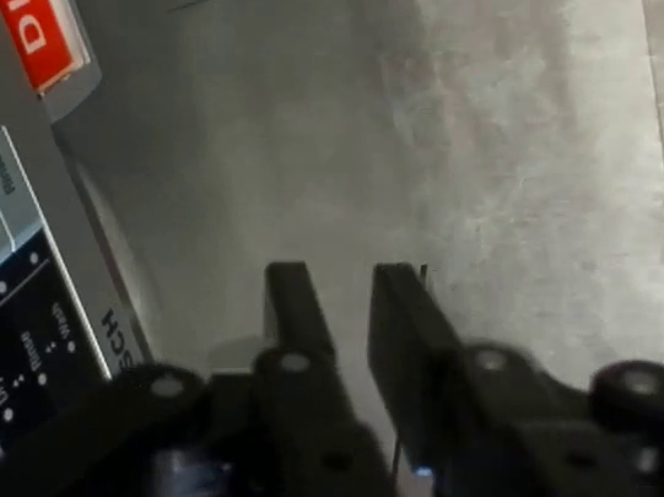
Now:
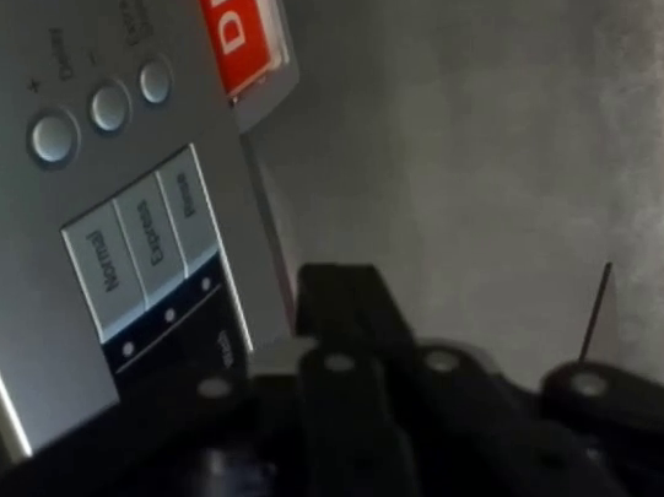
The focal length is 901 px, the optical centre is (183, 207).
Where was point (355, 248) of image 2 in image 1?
[189, 282]
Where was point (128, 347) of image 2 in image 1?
out of view
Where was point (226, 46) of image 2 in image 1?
[28, 46]
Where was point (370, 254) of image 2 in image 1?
[203, 284]
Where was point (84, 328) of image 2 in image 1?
out of view
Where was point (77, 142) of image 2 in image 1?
out of view
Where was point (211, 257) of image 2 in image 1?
[36, 232]
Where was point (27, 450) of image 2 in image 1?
out of view
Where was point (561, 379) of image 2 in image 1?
on the gripper
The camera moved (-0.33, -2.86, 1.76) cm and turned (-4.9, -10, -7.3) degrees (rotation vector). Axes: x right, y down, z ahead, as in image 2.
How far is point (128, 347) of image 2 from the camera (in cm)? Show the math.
Same point in image 1: out of view, so can't triangulate
Depth by eye ~ 20.6 cm
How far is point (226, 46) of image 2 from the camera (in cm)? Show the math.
Same point in image 1: (28, 46)
Lens distortion: small
Without the rotation = (28, 46) rotated by (4.9, 10, 7.3) degrees = (212, -41)
Disparity in y = -41 - 46 = -87 px
Pixels from centre = -41 - 207 = -248 px
Depth = (focal length * move down - pixels from centre * move ahead) / disparity = (901 * (-2.86) - (-248) * 1.76) / (-87) = (-2576.86 - (-436.48)) / (-87) = -2140.38 / (-87) = 24.6 cm
